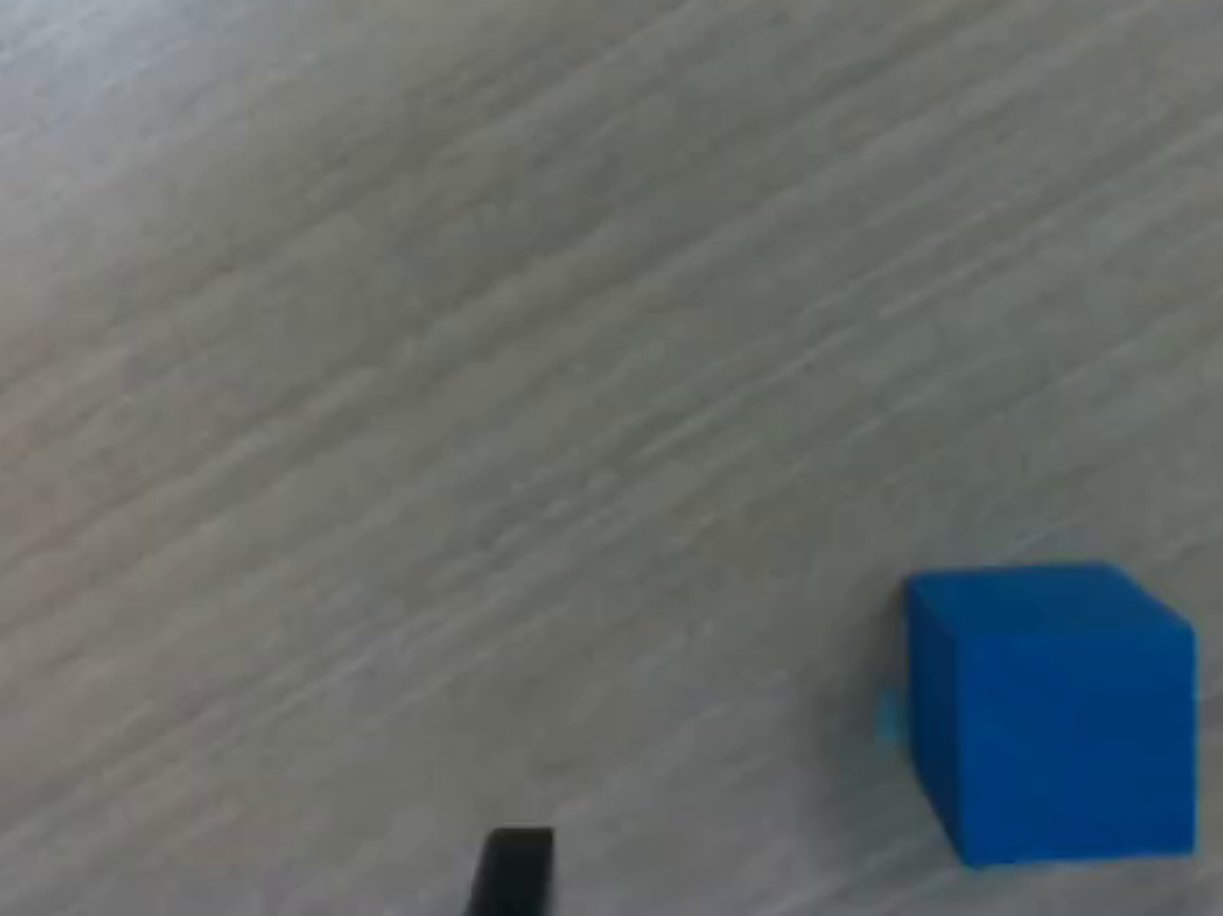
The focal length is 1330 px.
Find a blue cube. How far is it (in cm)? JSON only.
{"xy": [1050, 687], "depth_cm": 14.1}
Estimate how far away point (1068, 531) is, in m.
0.166
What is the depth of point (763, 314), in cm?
16.1
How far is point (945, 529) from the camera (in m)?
0.166
